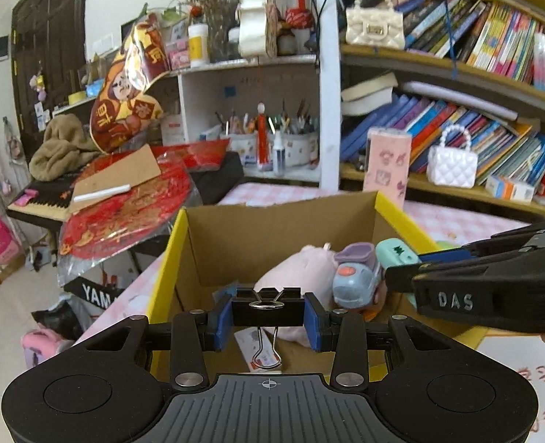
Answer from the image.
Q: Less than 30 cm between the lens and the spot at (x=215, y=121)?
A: nope
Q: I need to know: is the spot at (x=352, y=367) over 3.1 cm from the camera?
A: yep
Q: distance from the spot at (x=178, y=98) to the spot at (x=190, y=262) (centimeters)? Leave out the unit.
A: 65.7
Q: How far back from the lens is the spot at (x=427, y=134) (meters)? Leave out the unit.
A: 0.548
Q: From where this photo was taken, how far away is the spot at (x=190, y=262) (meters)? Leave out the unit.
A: 0.290
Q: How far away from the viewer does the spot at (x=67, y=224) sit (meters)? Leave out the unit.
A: 0.498
